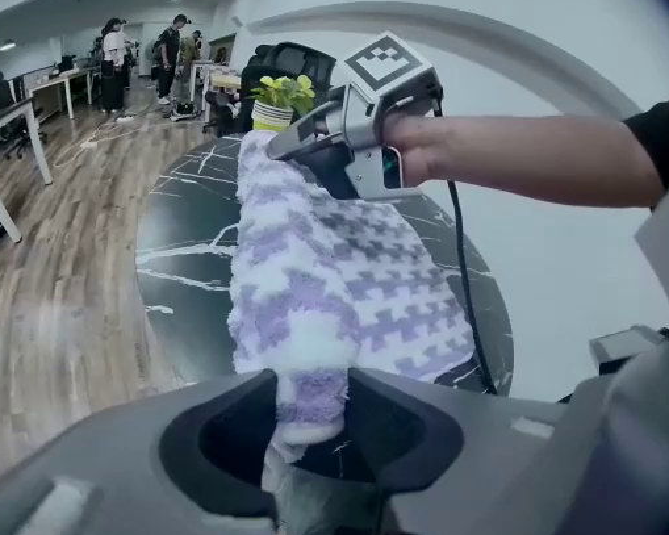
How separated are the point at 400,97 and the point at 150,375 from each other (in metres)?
1.015

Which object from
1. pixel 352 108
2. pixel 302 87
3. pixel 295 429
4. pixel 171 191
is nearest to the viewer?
pixel 295 429

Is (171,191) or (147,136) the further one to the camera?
(147,136)

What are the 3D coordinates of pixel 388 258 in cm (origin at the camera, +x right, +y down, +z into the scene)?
(8.2, -1.4, 30.1)

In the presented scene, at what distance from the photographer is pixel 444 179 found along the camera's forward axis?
0.596 feet

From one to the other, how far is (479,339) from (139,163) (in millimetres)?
2294

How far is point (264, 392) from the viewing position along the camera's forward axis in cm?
7.5

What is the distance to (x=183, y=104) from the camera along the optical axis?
6.479ft

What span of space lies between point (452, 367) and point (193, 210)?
0.392 metres

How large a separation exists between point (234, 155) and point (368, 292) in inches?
13.95

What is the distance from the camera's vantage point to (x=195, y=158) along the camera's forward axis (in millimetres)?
279

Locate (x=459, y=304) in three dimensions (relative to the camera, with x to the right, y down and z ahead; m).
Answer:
(0.219, 0.062, 0.323)

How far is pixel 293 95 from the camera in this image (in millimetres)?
292

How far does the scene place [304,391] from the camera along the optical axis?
88 millimetres

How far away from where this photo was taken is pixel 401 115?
0.159 m

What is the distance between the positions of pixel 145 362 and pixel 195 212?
0.785m

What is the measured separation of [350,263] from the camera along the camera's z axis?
259mm

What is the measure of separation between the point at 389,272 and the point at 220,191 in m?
0.273

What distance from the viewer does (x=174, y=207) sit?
0.653 ft

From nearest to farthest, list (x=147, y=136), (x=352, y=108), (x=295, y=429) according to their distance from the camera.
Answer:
(x=295, y=429) → (x=352, y=108) → (x=147, y=136)

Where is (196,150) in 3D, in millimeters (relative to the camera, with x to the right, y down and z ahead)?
(-258, -231, 296)

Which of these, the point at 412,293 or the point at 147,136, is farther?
the point at 147,136

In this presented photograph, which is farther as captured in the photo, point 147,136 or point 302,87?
point 147,136
